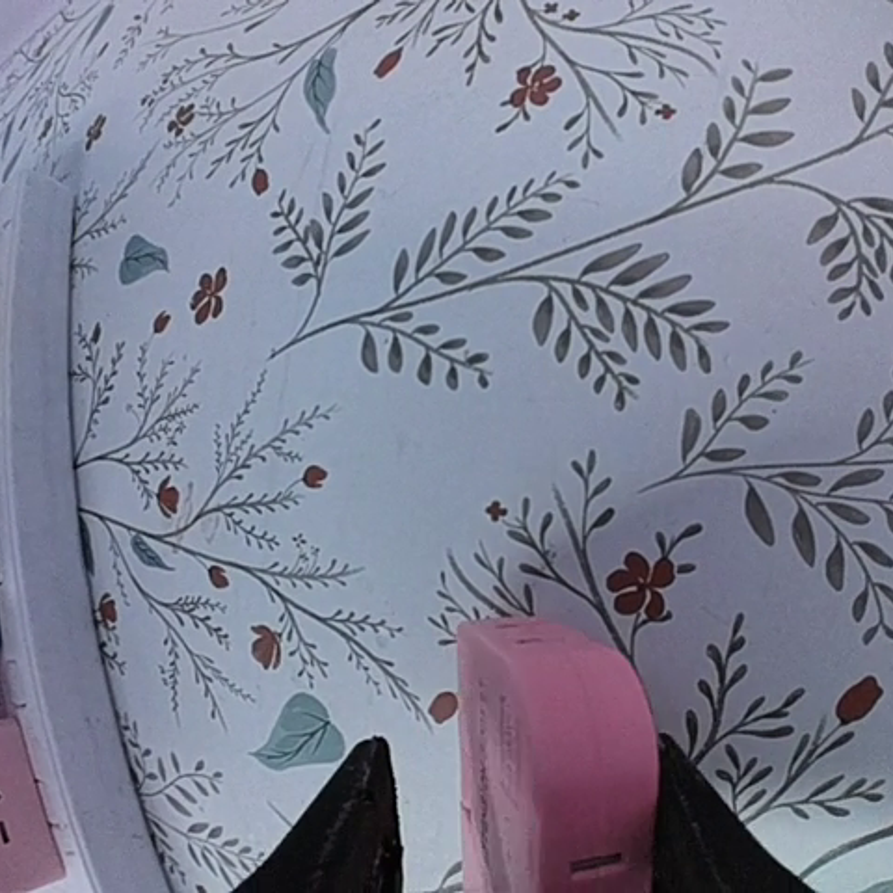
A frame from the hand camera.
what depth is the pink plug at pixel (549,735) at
7.4 cm.

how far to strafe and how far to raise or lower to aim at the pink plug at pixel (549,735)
0.4 cm to the right and 2.2 cm up.

